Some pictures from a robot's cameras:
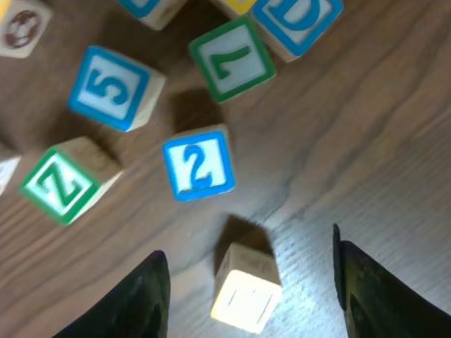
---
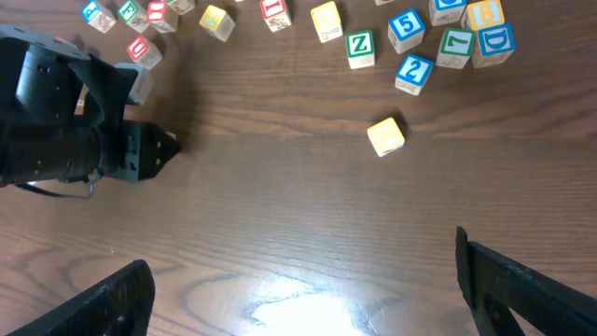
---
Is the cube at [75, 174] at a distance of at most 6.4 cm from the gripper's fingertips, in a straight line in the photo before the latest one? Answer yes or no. No
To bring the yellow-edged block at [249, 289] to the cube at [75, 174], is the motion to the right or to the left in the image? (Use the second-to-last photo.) left
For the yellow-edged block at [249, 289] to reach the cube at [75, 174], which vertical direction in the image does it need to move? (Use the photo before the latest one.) up
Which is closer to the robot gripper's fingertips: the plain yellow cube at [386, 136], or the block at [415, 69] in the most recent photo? plain yellow cube
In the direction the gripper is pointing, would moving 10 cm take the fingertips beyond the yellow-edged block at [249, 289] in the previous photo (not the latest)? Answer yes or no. Yes
